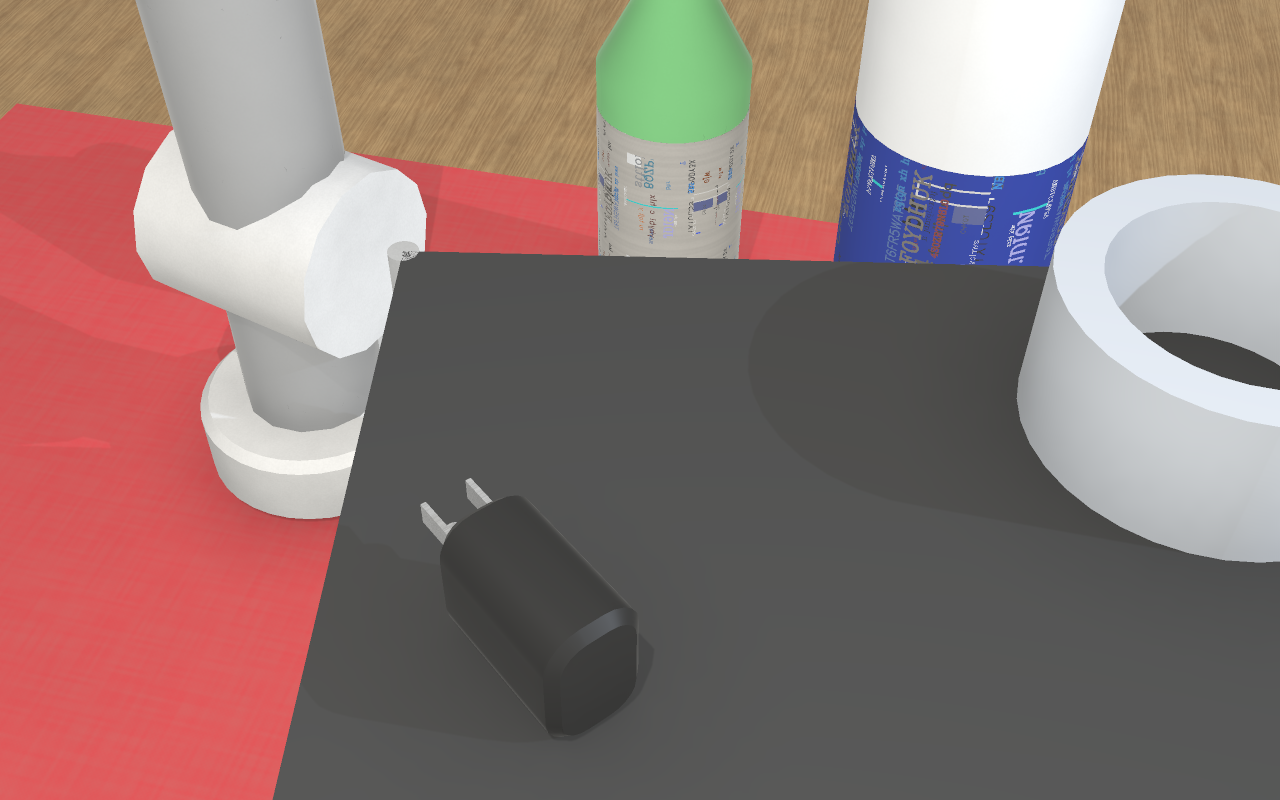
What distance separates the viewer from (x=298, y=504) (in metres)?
0.573

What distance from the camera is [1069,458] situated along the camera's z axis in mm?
368

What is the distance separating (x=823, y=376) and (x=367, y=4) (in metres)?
2.187

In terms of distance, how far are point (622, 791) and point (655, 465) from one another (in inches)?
3.89

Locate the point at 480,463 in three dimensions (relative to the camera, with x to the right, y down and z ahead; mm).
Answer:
(-43, 17, 378)

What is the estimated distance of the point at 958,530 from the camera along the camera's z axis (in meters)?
0.363

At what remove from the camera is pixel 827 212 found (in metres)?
1.998

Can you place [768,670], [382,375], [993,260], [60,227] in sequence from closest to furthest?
1. [768,670]
2. [382,375]
3. [993,260]
4. [60,227]

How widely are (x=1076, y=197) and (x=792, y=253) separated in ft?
4.740

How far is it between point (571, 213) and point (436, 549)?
15.99 inches

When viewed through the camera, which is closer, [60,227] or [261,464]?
[261,464]

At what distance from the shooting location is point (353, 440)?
1.865 ft

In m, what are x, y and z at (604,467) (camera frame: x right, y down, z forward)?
(-0.010, 0.018, 0.378)

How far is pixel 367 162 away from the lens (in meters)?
0.516

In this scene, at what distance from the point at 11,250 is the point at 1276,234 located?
0.594 meters

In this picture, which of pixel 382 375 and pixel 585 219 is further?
pixel 585 219

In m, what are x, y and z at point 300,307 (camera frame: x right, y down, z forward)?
(-0.121, -0.033, 0.496)

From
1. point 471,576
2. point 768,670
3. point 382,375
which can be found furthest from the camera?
point 382,375

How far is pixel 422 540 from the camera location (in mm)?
359

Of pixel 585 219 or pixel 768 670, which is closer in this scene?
pixel 768 670

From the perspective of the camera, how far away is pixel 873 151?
1.706ft

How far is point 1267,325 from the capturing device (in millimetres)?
406

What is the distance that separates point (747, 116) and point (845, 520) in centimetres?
28.4
